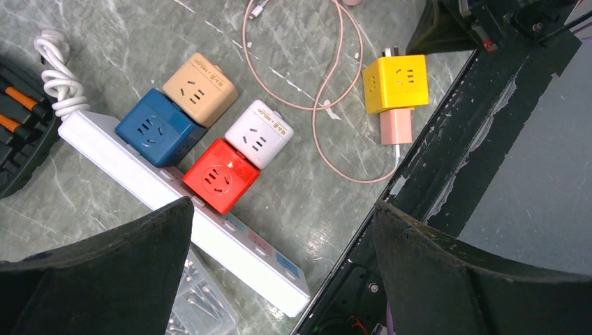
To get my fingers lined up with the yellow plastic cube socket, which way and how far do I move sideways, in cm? 12.0 to the right
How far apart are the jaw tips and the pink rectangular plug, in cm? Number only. 25.8
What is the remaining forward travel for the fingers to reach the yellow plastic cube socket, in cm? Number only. 22.4
